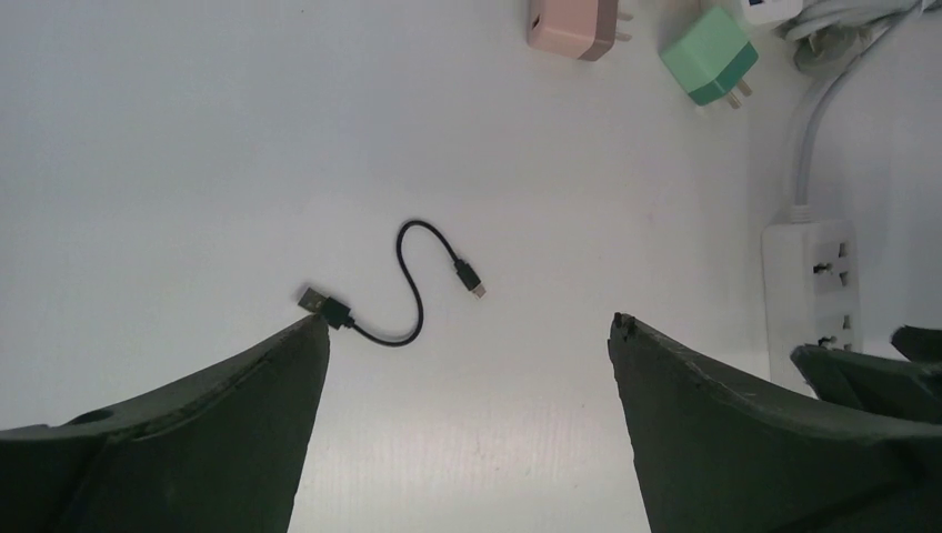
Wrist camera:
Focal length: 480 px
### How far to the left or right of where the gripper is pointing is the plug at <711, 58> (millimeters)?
right by 149 millimeters

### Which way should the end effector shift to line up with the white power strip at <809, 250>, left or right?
right

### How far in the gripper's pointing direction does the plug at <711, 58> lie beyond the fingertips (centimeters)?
~20.3 centimeters

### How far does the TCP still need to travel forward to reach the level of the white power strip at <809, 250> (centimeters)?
~12.5 centimeters

